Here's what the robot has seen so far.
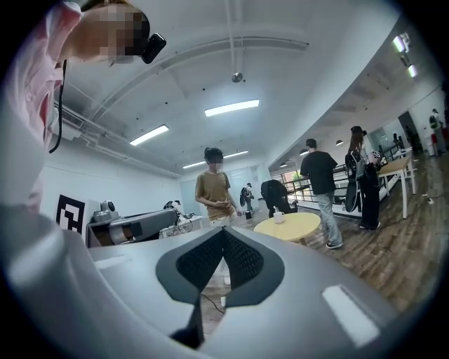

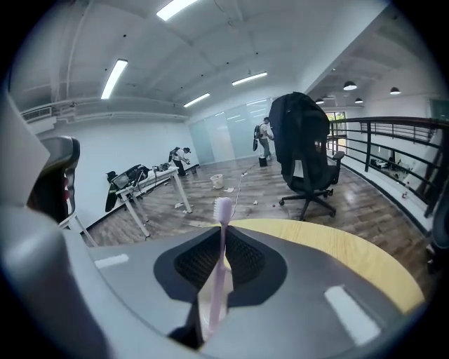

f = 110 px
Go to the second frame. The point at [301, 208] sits 1.1 meters from the camera.
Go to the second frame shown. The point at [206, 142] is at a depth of 5.3 meters.
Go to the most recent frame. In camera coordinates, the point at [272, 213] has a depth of 1.2 meters.
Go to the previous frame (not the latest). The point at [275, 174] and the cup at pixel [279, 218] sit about 5.8 meters from each other.
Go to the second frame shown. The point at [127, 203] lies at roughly 1.0 meters from the camera.
